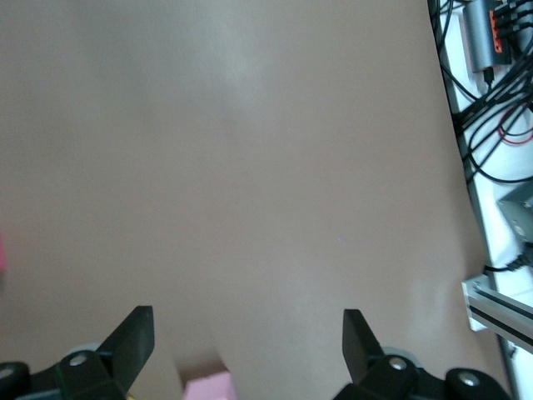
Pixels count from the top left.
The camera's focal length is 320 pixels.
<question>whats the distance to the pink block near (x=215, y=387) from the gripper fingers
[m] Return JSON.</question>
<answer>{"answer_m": 0.364}</answer>
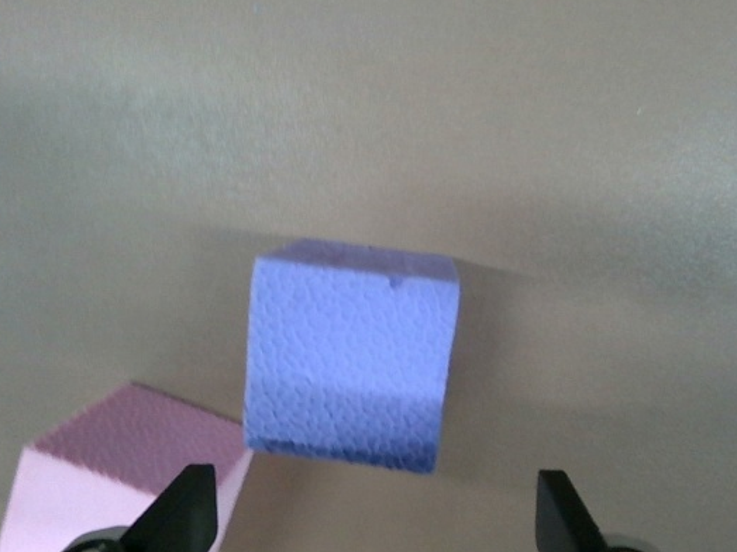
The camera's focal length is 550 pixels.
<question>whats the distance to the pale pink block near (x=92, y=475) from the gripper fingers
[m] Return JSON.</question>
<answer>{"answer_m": 0.091}</answer>
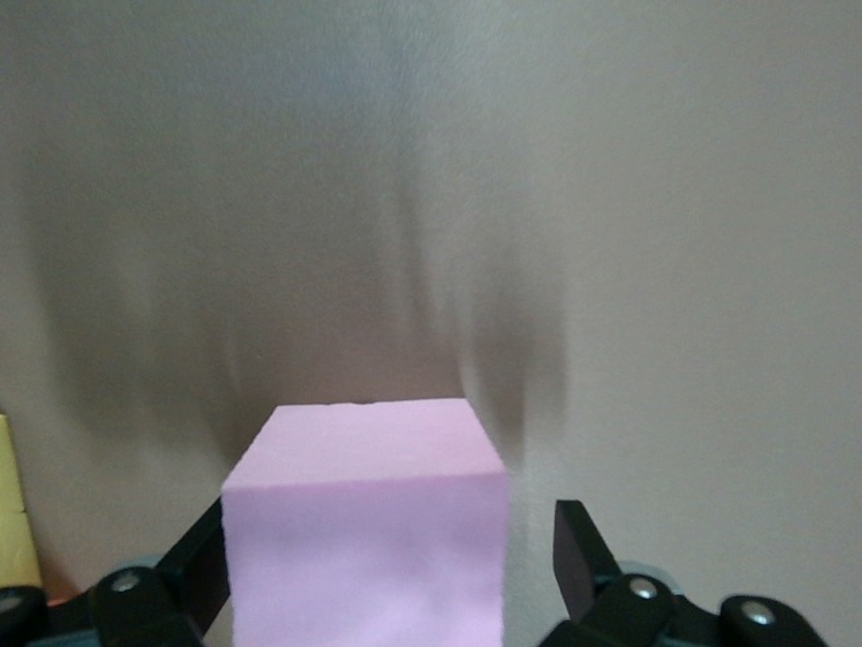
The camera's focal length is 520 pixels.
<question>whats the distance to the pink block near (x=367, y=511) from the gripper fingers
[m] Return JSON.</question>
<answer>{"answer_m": 0.060}</answer>
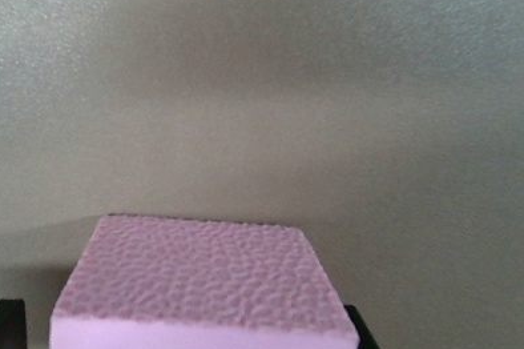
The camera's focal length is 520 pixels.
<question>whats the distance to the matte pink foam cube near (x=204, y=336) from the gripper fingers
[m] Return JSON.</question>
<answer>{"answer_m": 0.070}</answer>
